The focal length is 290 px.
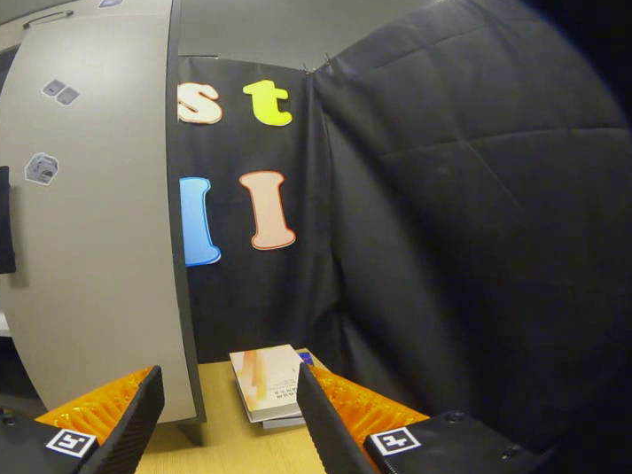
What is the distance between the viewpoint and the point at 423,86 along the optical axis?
2.408 ft

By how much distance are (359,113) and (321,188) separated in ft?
1.217

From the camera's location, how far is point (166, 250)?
1.116 feet

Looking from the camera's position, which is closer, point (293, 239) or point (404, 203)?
point (404, 203)

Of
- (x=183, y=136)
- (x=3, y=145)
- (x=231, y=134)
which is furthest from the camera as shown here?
(x=231, y=134)

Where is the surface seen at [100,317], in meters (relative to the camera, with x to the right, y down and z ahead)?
(-0.297, 0.133, 0.297)

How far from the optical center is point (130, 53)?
279 millimetres

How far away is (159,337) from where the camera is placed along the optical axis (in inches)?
13.51

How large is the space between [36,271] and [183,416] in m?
0.385

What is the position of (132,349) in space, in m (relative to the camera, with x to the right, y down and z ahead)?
(-0.262, 0.196, 0.323)

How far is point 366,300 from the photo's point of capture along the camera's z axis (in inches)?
39.78

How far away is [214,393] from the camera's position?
629 millimetres

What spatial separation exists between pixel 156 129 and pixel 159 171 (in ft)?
0.233

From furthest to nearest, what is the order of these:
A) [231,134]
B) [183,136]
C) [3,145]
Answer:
[231,134]
[183,136]
[3,145]

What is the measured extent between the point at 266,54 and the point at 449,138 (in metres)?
0.993

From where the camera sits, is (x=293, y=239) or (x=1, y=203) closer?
(x=1, y=203)

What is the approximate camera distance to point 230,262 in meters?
0.891

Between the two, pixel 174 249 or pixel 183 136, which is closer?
pixel 174 249

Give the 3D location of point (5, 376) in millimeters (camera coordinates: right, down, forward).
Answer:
(-676, 381, 259)

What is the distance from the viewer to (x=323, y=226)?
1.111 m

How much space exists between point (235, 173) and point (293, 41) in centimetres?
96.8

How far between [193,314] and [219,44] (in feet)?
4.469

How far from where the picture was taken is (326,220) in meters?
1.119
